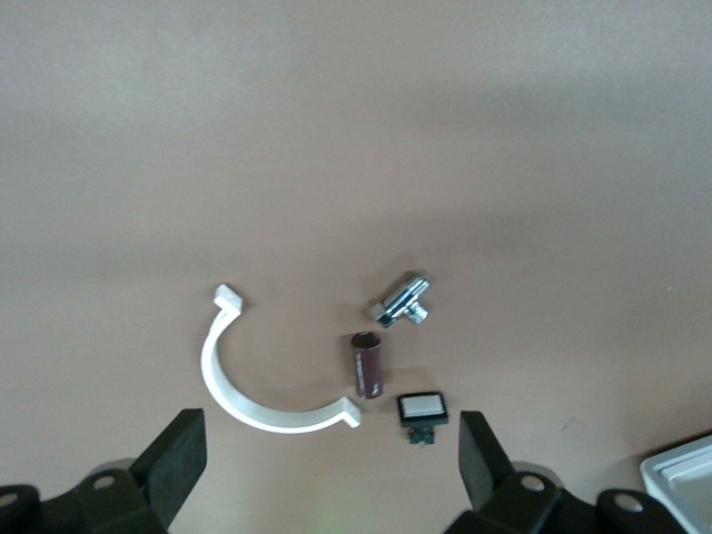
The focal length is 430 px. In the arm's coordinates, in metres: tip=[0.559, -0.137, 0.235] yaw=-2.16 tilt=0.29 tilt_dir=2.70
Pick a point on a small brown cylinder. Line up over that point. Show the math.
Small brown cylinder: pixel (367, 344)
Where the gripper would land: (335, 242)
Offset right in the picture ≈ 0.028 m
Offset up in the picture ≈ -0.097 m
Picture right, in the arm's axes = (cos(yaw), sin(yaw)) = (cos(-2.16), sin(-2.16)) = (-0.556, -0.831)
Picture up, in the arm's axes = (-sin(yaw), cos(yaw)) = (0.831, -0.556)
Move = offset right · picture right + offset up · picture up = 0.028 · (-0.556, -0.831) + (-0.097) · (0.831, -0.556) = (-0.096, 0.031) m
Goal = tip + move = (0.559, -0.137) + (-0.096, 0.031) = (0.463, -0.106) m
Length of the move = √((-0.096)² + 0.031²) = 0.101 m
Lined up to begin with (within 0.02 m)? 0.101 ≥ 0.02, so no
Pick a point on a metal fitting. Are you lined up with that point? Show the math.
Metal fitting: pixel (402, 303)
Where the gripper would land: (335, 242)
Offset right in the picture ≈ 0.060 m
Offset up in the picture ≈ -0.055 m
Picture right, in the arm's axes = (cos(yaw), sin(yaw)) = (cos(-2.16), sin(-2.16)) = (-0.556, -0.831)
Picture up, in the arm's axes = (-sin(yaw), cos(yaw)) = (0.831, -0.556)
Move = offset right · picture right + offset up · picture up = 0.060 · (-0.556, -0.831) + (-0.055) · (0.831, -0.556) = (-0.079, -0.019) m
Goal = tip + move = (0.559, -0.137) + (-0.079, -0.019) = (0.480, -0.156) m
Length of the move = √((-0.079)² + (-0.019)²) = 0.081 m
Lined up (within 0.02 m)? 0.081 ≥ 0.02, so no
